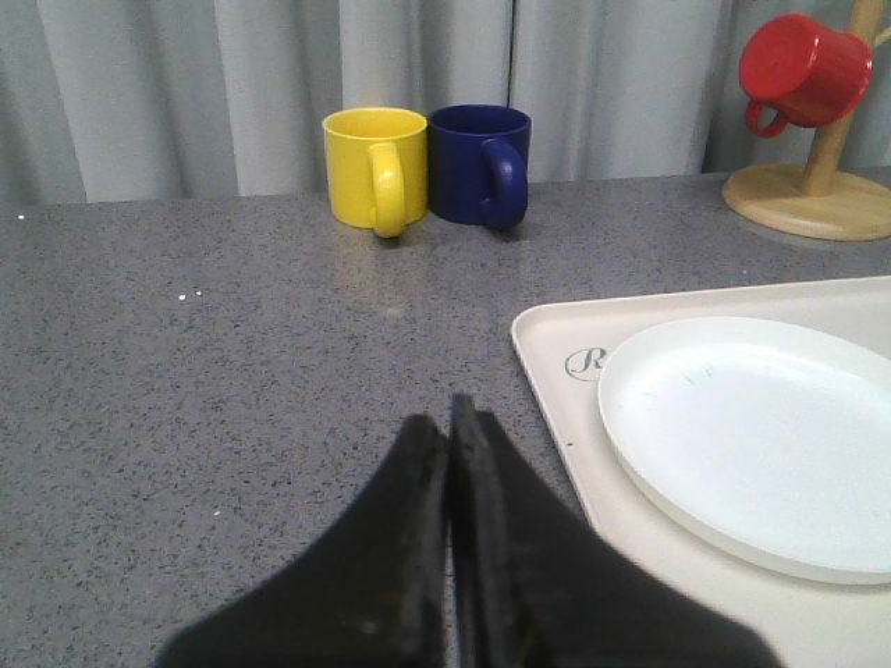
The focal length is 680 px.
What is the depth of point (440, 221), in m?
0.597
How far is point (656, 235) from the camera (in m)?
0.572
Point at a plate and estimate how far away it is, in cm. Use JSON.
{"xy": [746, 423], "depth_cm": 37.2}
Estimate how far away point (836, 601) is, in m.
0.283
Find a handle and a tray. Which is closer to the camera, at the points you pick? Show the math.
Handle: at (387, 215), depth ~ 53.0 cm
Tray: at (817, 625), depth ~ 27.4 cm
Comparison: 27.4 < 53.0
Closer: tray
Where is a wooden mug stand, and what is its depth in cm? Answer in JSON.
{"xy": [815, 201], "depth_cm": 60.5}
